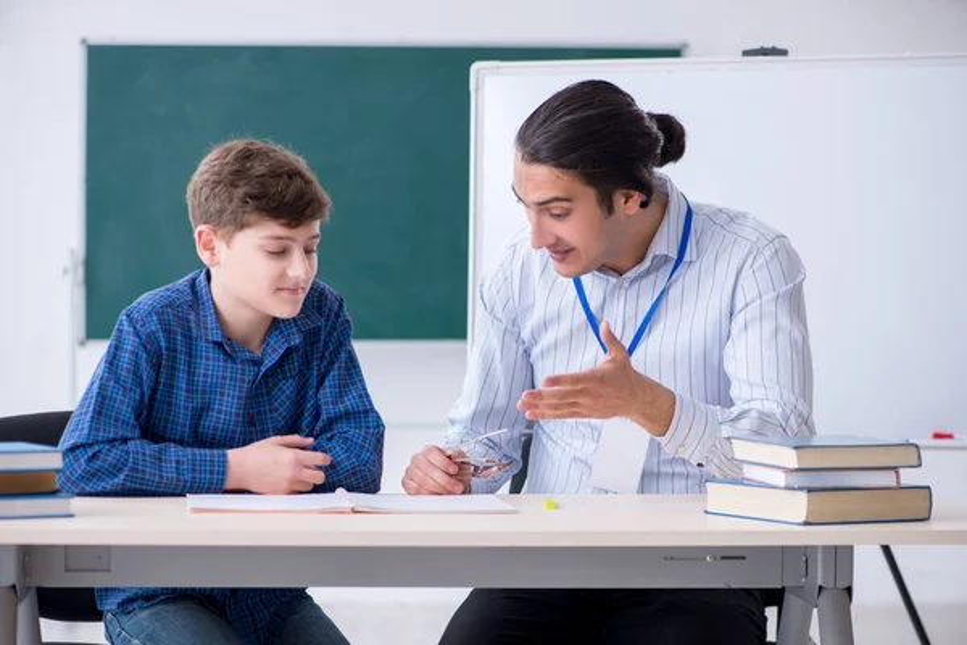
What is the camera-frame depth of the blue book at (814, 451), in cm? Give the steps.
Edge pixels: (733, 453), (921, 453)
True size across the line of sight ≈ 23.3 cm
Size in pixels = 921 − 733 = 188 px
Focal length ≈ 2170 px
Depth = focal length × true size ÷ size in pixels = 2170 × 23.3 ÷ 188 = 268.9 cm
